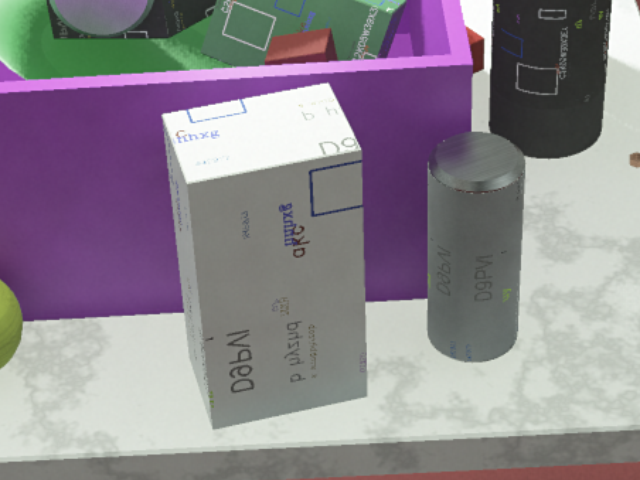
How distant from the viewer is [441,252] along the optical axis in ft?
3.359

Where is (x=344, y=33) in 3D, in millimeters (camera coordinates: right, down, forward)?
(15, -122, 1081)

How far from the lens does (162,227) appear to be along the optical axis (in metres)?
1.070

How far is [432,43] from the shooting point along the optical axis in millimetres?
1140

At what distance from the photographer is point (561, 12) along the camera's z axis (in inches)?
45.15

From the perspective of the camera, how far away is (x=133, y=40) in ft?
3.945

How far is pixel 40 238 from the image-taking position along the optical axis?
3.515 ft

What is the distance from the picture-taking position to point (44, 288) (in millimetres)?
1096

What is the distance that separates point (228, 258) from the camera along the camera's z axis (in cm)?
95.9

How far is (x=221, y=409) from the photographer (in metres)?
1.026
